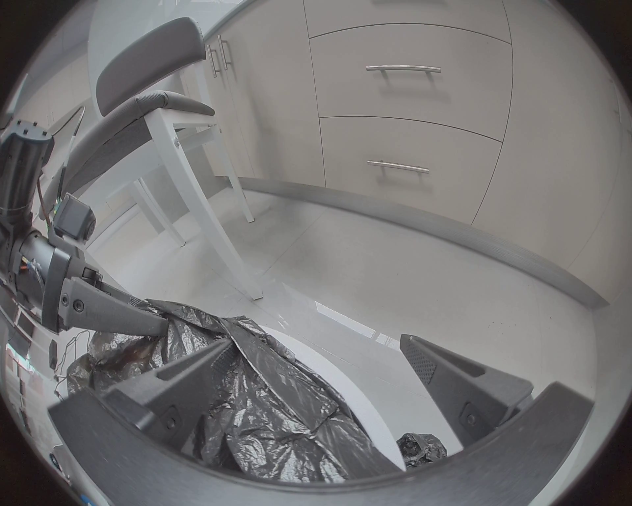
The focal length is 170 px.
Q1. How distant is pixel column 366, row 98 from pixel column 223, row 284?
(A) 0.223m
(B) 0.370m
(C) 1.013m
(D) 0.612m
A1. (D)

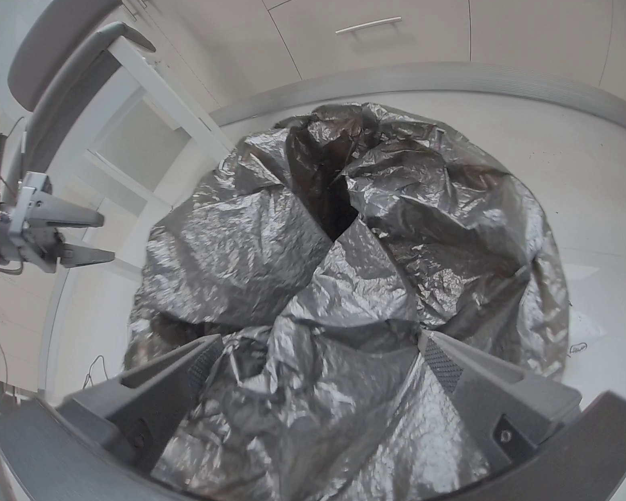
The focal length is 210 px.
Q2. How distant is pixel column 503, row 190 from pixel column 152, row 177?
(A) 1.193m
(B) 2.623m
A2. (A)

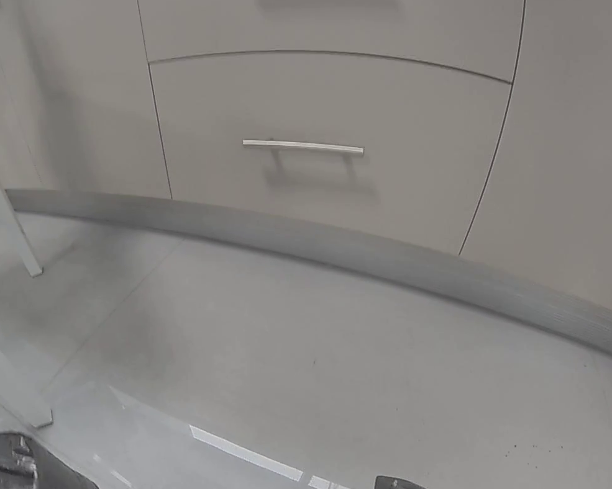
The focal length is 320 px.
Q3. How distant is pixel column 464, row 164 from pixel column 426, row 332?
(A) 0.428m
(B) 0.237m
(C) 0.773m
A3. (B)

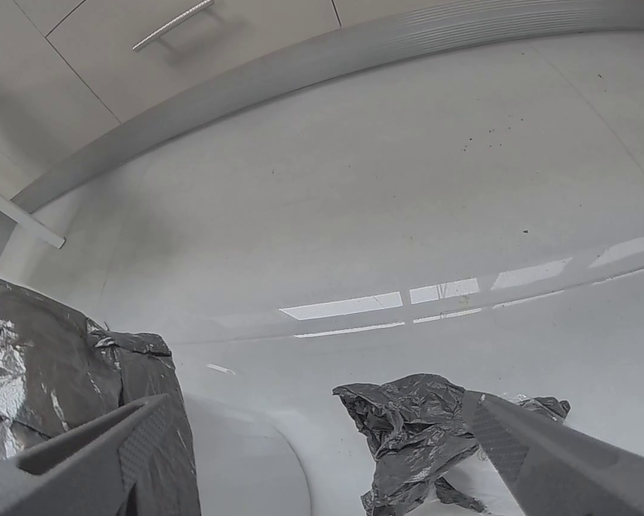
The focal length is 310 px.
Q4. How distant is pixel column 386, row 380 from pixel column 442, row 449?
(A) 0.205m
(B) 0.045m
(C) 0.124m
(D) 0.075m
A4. (C)

